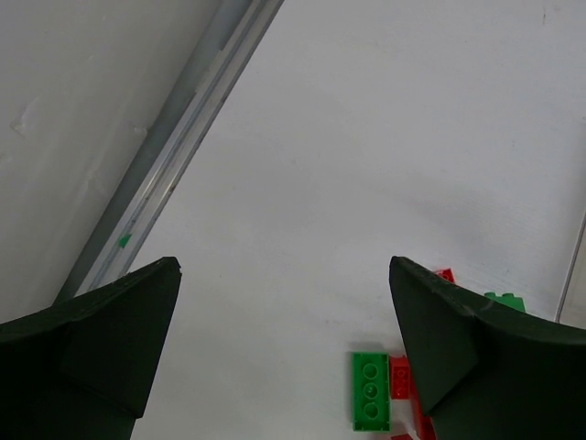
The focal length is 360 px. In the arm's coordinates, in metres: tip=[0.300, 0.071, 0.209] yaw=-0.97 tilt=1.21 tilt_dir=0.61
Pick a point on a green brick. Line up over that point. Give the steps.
Green brick: at (369, 366)
Going straight down, the gripper lands at: (296, 307)
Gap right in the image ≈ 0.064 m
Gap up in the image ≈ -0.051 m
Image right, in the arm's axes = (cos(yaw), sin(yaw)) = (cos(-0.97), sin(-0.97)) = (0.565, -0.825)
Image up, in the arm's axes = (-sin(yaw), cos(yaw)) = (0.825, 0.565)
Move = gap right × image right + gap up × image up = 0.064 × (0.565, -0.825) + (-0.051) × (0.825, 0.565) = (-0.006, -0.082) m
Goal = tip + move = (0.300, 0.071) + (-0.006, -0.082) = (0.294, -0.011) m
Length of the move = √((-0.006)² + (-0.082)²) = 0.082 m
Lined up before moving (within 0.02 m)? 0.082 ≥ 0.02, so no
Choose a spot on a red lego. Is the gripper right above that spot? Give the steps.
Red lego: at (399, 364)
Going straight down, the gripper lands at: (296, 307)
Gap right in the image ≈ 0.088 m
Gap up in the image ≈ -0.050 m
Image right, in the arm's axes = (cos(yaw), sin(yaw)) = (cos(-0.97), sin(-0.97)) = (0.565, -0.825)
Image up, in the arm's axes = (-sin(yaw), cos(yaw)) = (0.825, 0.565)
Move = gap right × image right + gap up × image up = 0.088 × (0.565, -0.825) + (-0.050) × (0.825, 0.565) = (0.008, -0.101) m
Goal = tip + move = (0.300, 0.071) + (0.008, -0.101) = (0.308, -0.030) m
Length of the move = √(0.008² + (-0.101)²) = 0.101 m
Lined up (within 0.02 m)? 0.101 ≥ 0.02, so no
